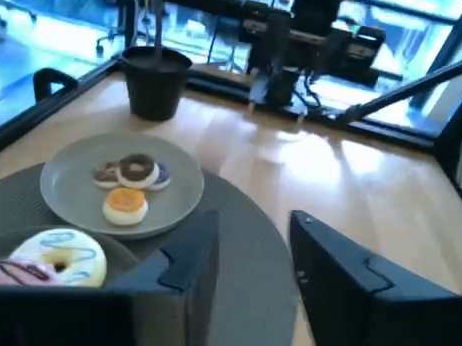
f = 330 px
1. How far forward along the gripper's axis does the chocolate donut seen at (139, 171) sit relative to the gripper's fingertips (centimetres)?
Depth-wise, along the approach, the chocolate donut seen at (139, 171) lies in front of the fingers by 26.8 cm.
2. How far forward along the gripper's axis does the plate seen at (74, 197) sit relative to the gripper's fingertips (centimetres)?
Depth-wise, along the approach, the plate seen at (74, 197) lies in front of the fingers by 25.1 cm.
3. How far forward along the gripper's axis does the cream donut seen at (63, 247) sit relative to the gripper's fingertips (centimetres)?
Depth-wise, along the approach, the cream donut seen at (63, 247) lies in front of the fingers by 15.5 cm.
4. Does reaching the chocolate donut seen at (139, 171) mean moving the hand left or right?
Horizontally, the chocolate donut seen at (139, 171) is offset from the gripper to the left.
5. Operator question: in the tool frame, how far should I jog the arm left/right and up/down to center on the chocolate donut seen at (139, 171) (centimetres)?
In the tool frame, pointing the fingers straight at the chocolate donut seen at (139, 171) calls for a shift of 10.9 cm left and 7.9 cm down.
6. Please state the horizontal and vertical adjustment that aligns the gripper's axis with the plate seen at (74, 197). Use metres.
To center the plate seen at (74, 197) on the tool axis, the gripper moves 0.185 m left and 0.106 m down.
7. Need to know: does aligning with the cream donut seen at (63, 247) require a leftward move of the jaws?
Yes.
